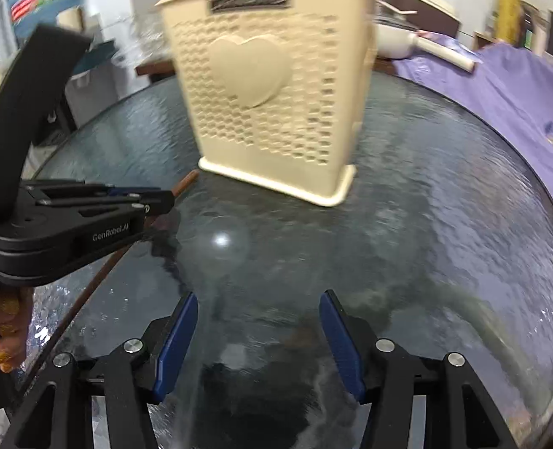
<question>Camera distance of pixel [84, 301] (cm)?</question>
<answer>Approx. 13.9 centimetres</answer>
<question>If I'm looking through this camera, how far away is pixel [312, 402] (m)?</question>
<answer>Approx. 0.107 metres</answer>
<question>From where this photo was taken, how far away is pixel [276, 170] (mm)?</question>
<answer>Approx. 194 millimetres</answer>
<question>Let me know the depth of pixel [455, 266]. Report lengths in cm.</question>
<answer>Approx. 15.7 centimetres</answer>
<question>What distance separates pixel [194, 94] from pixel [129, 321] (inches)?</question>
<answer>Approx. 6.5 inches</answer>
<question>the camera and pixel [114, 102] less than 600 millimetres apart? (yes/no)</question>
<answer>No</answer>
